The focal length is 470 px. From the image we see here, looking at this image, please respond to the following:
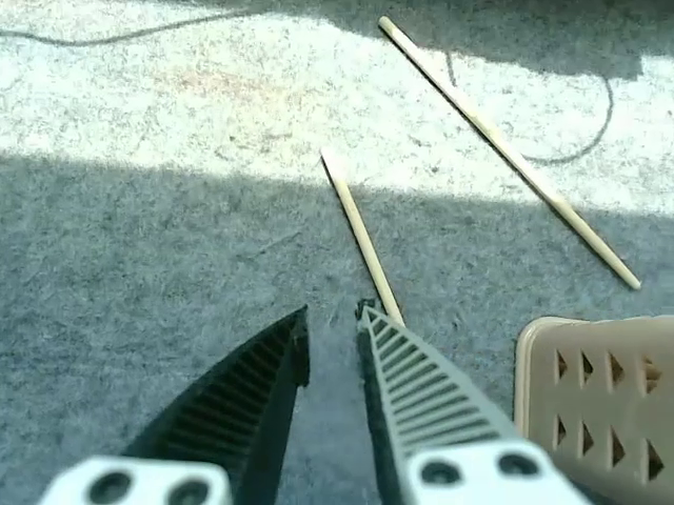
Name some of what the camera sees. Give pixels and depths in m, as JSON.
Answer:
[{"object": "chopstick", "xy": [359, 233], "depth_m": 0.229}]

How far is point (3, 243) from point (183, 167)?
0.274ft

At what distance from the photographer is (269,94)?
0.801 ft

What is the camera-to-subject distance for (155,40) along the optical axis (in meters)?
0.242

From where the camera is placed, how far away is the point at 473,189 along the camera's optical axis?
0.248m

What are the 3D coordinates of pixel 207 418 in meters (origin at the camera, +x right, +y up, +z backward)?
(-0.025, -0.032, -0.092)

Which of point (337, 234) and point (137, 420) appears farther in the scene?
point (337, 234)

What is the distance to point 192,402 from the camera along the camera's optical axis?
9.5 centimetres

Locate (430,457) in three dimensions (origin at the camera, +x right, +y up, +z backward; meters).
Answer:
(0.015, -0.032, -0.075)

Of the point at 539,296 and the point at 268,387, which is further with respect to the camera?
the point at 539,296

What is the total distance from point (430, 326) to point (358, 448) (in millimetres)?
64

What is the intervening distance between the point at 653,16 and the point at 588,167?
120mm

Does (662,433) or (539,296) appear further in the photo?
(539,296)

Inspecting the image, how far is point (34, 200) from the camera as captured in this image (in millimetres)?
215

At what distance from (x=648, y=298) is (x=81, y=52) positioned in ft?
1.024

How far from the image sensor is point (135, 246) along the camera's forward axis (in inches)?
8.51

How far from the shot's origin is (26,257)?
20.9 centimetres

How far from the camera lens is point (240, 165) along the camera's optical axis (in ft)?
0.763
